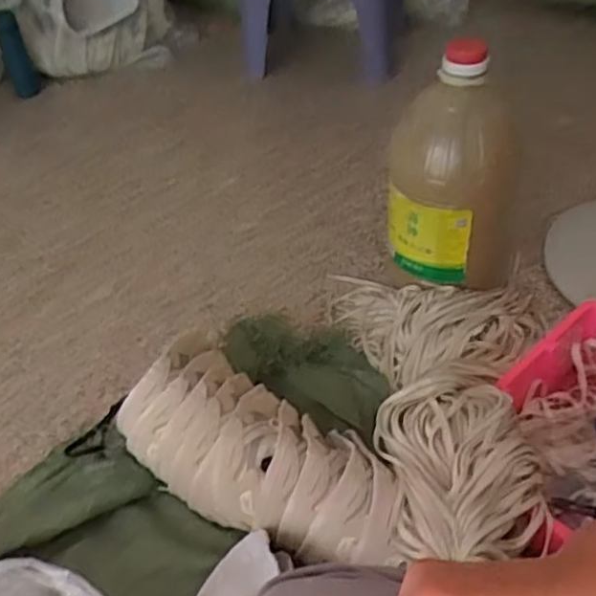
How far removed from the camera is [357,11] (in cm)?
148.9

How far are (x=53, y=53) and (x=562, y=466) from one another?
135.6cm

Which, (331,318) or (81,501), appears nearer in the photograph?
(81,501)

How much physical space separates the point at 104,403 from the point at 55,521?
22.1 cm

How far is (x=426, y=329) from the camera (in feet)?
3.507

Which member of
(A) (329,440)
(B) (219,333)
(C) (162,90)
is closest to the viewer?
(A) (329,440)

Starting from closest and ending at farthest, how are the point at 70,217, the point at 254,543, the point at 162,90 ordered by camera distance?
the point at 254,543 < the point at 70,217 < the point at 162,90

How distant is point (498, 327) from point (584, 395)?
0.167 m

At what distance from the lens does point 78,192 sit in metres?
1.374

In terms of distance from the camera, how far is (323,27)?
1632 millimetres

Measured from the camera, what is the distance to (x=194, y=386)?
2.889ft

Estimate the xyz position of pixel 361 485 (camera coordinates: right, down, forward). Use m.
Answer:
(0.073, 0.218, 0.778)

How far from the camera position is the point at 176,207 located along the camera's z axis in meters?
1.344

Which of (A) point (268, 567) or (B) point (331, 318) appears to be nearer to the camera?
(A) point (268, 567)

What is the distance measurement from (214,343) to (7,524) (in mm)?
399

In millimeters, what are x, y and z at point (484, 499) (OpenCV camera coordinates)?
(206, 223, 737)

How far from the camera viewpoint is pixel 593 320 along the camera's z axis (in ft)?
3.468

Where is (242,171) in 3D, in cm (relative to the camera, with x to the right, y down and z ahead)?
(-11.6, -26.4, 143.1)

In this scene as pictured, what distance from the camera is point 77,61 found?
156.4 cm

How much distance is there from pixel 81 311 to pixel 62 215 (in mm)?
255

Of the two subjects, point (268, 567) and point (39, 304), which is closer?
point (268, 567)

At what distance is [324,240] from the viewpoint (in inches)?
51.58

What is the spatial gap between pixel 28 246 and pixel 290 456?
2.459 feet
